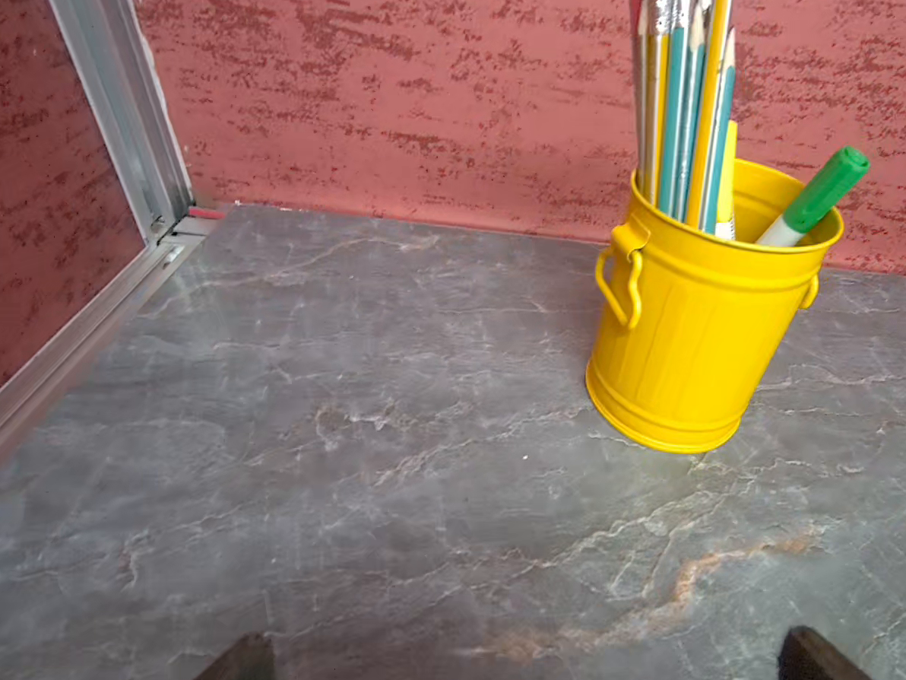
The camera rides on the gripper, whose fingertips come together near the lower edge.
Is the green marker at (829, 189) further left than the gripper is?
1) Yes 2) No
2)
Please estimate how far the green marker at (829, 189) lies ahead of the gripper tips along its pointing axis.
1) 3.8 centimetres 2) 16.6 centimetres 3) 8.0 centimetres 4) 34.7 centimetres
2)
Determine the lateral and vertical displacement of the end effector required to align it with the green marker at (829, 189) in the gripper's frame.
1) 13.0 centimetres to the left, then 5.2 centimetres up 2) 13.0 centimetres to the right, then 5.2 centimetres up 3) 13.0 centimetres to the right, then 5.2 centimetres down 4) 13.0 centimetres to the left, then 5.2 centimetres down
2)
